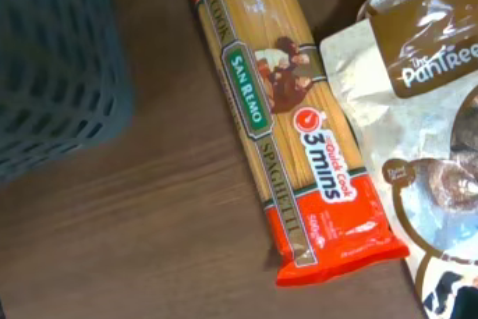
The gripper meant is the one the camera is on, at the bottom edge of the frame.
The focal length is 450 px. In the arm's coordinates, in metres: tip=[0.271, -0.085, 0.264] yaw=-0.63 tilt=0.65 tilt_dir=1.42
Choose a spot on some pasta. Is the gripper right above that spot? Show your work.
Pasta: pixel (333, 236)
Where the gripper would land: (342, 236)
Gap right in the picture ≈ -0.006 m
Gap up in the picture ≈ 0.001 m
Picture right, in the arm's axes = (cos(yaw), sin(yaw)) = (cos(-0.63), sin(-0.63)) = (0.808, -0.589)
Picture up, in the arm's axes = (-sin(yaw), cos(yaw)) = (0.589, 0.808)
Move = gap right × picture right + gap up × picture up = -0.006 × (0.808, -0.589) + 0.001 × (0.589, 0.808) = (-0.004, 0.004) m
Goal = tip + move = (0.271, -0.085) + (-0.004, 0.004) = (0.267, -0.081) m
Distance to move = √((-0.004)² + 0.004²) = 0.006 m
Lined up (within 0.02 m)? 0.006 < 0.02, so yes
